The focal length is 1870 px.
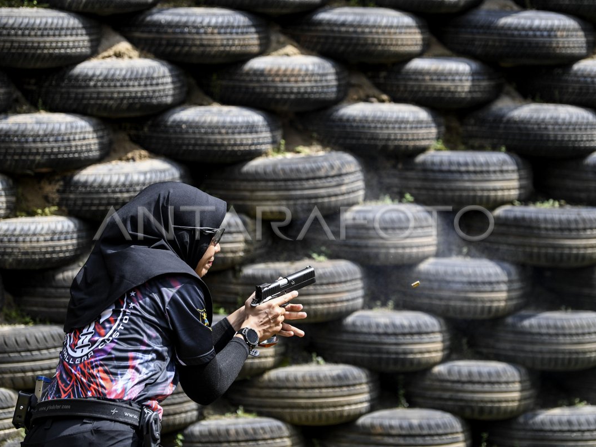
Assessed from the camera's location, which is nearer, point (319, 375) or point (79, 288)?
point (79, 288)

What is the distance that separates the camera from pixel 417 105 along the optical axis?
1013 centimetres

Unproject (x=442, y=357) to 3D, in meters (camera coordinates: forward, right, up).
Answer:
(9.99, 0.77, -0.72)

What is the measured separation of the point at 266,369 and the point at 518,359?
4.80 feet

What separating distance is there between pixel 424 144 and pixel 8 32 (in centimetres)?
253

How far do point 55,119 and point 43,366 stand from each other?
3.83ft

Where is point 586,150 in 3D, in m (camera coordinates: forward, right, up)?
(10.21, 1.58, 0.40)

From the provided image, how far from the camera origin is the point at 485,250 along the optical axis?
402 inches

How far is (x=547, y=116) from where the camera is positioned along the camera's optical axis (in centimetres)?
1008

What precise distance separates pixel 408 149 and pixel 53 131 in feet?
6.94

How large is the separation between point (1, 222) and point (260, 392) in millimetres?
1690

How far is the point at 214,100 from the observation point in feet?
31.5

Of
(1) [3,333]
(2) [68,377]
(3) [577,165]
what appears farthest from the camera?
(3) [577,165]

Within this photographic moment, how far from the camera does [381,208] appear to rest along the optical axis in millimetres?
9751

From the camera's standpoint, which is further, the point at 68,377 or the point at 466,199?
the point at 466,199

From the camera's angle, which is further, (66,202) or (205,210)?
(66,202)

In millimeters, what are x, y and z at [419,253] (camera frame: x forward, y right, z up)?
(9845, 642, -158)

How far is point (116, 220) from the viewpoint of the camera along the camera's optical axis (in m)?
6.22

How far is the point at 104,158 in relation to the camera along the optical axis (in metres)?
9.22

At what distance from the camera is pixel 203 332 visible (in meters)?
6.16

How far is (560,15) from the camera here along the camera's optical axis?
10152 millimetres

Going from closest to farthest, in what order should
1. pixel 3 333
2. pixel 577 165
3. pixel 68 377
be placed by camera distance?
pixel 68 377 → pixel 3 333 → pixel 577 165

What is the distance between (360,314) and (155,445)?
3.75 m
